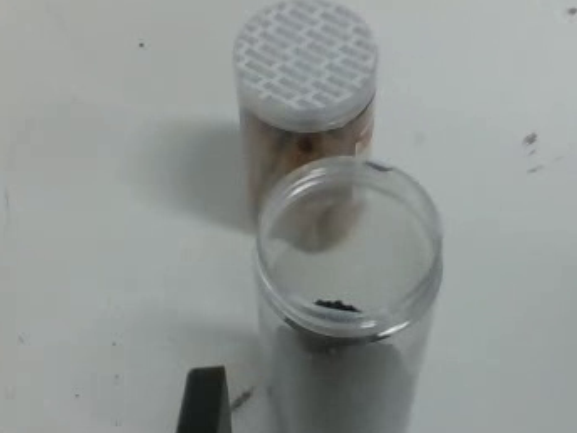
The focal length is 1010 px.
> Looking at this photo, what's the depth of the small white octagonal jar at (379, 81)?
Not in frame
> Can the camera see the white-lidded jar right now? Reply YES or NO.
YES
> Along the viewing direction, how far away is pixel (150, 301)?
515 mm
